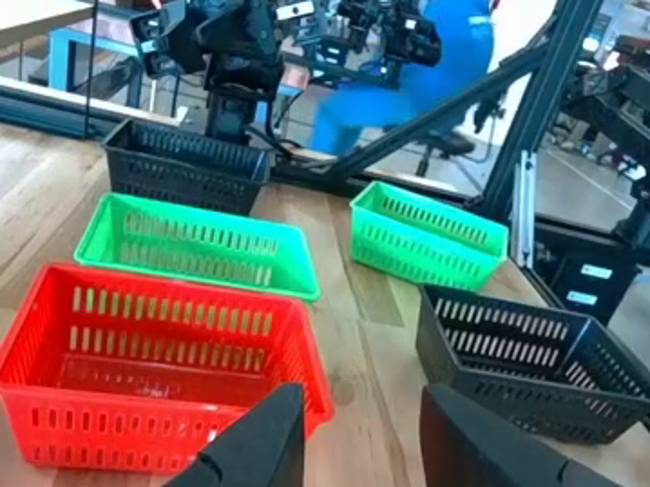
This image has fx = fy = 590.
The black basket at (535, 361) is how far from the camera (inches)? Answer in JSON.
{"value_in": 19.2}
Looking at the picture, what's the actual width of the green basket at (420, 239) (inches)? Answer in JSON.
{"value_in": 5.6}
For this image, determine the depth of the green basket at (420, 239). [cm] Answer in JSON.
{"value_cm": 55.6}
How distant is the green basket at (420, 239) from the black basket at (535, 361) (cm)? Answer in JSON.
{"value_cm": 15.3}
